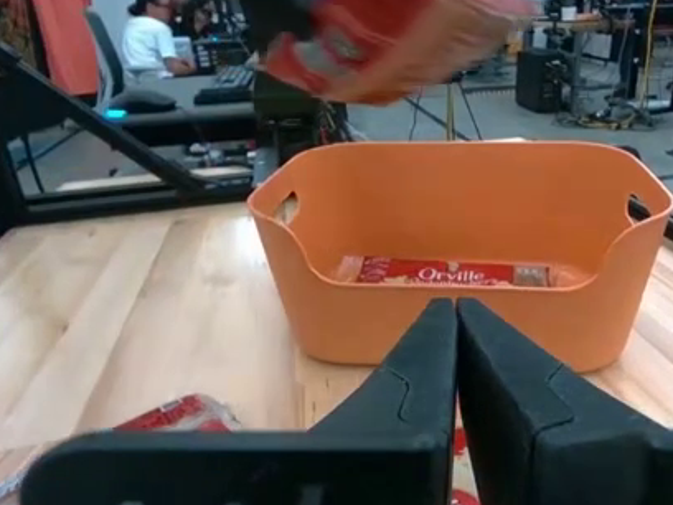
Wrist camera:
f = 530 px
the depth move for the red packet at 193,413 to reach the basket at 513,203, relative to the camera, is farther
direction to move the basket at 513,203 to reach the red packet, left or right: left
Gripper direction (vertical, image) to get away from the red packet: up.
